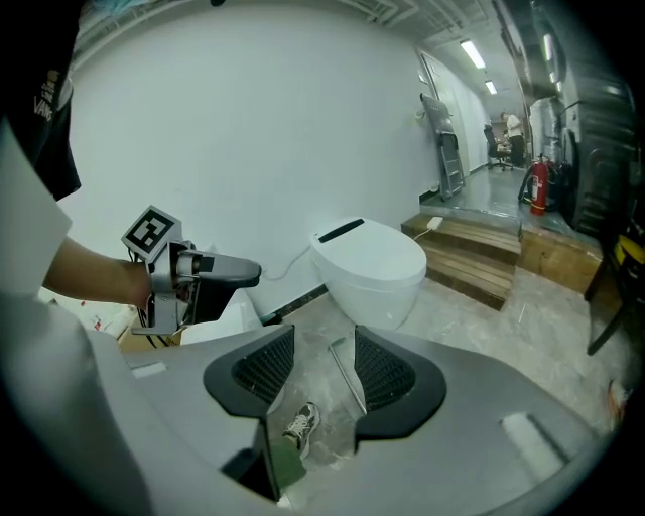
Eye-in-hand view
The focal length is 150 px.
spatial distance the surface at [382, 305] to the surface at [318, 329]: 51.8 cm
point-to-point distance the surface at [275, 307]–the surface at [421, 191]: 176.9 cm
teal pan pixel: no teal pan in view
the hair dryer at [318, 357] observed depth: no hair dryer in this image
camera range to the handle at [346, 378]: 59.9 cm
